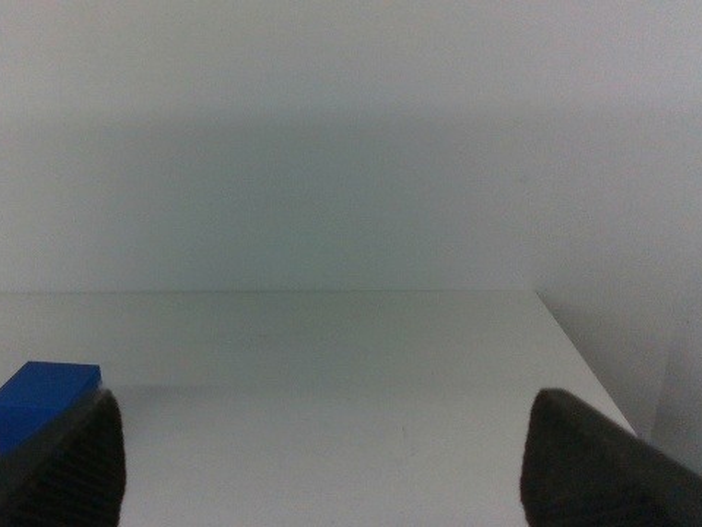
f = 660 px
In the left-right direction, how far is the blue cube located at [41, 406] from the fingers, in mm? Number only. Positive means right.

-150

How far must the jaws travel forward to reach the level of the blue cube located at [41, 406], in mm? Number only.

233

